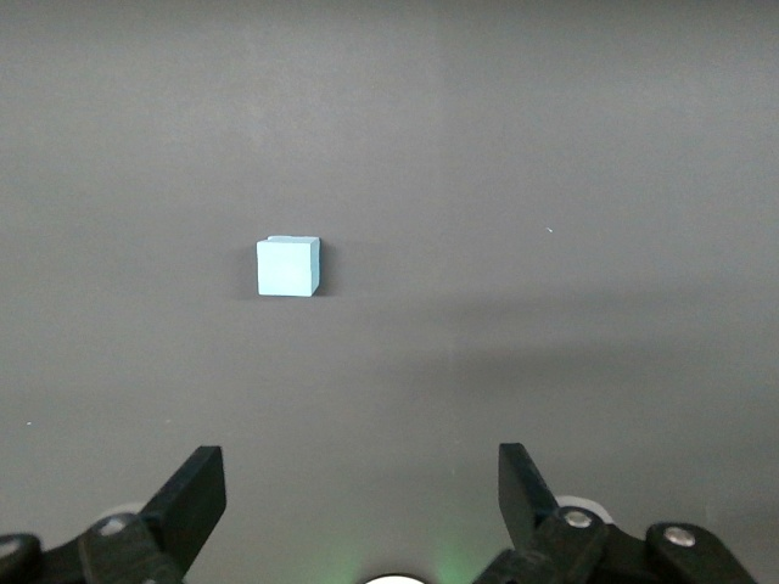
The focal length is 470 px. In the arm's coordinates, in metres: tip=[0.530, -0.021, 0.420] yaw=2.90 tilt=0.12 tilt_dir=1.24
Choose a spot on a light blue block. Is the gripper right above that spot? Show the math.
Light blue block: at (287, 260)
Going straight down, the gripper lands at: (388, 277)
Error right in the picture ≈ -0.108 m
Error up in the picture ≈ 0.029 m
Picture right, in the arm's axes = (cos(yaw), sin(yaw)) = (cos(2.90), sin(2.90)) = (-0.971, 0.239)
Picture up, in the arm's axes = (-sin(yaw), cos(yaw)) = (-0.239, -0.971)
Move = error right × picture right + error up × picture up = -0.108 × (-0.971, 0.239) + 0.029 × (-0.239, -0.971) = (0.098, -0.054) m
Goal = tip + move = (0.530, -0.021) + (0.098, -0.054) = (0.628, -0.075) m
Length of the move = √(0.098² + (-0.054)²) = 0.112 m
Lined up (within 0.02 m)? 0.112 ≥ 0.02, so no
